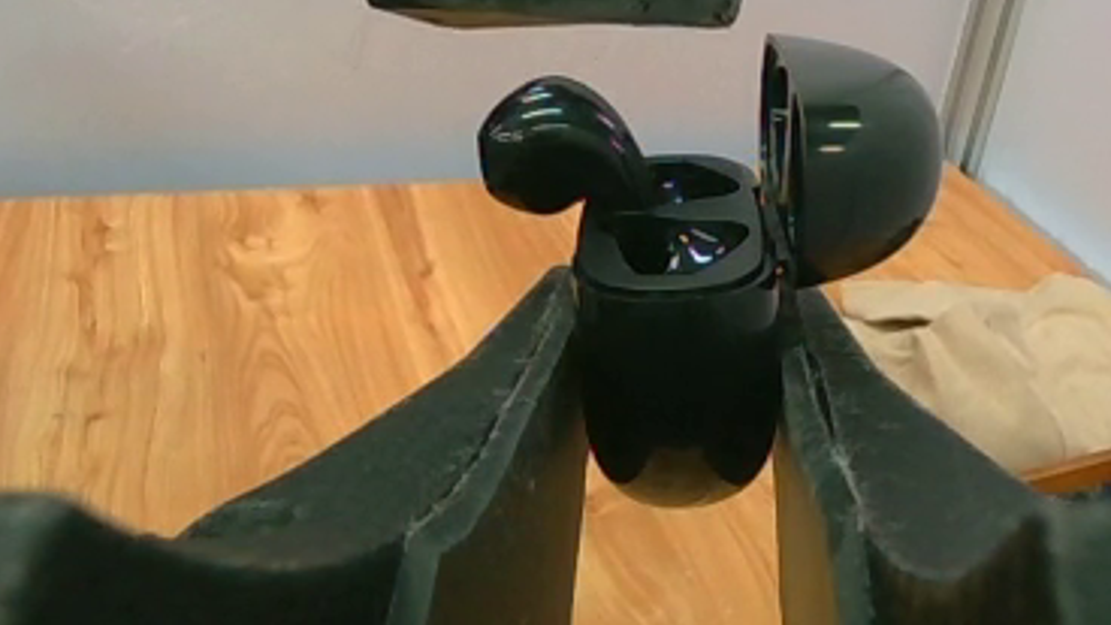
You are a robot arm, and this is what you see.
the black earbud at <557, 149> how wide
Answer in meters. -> 0.017 meters
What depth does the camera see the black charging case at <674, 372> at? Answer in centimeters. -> 11.1 centimeters
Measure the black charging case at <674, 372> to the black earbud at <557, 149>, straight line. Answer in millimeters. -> 27 millimeters
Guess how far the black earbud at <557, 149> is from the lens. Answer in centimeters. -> 12.2 centimeters
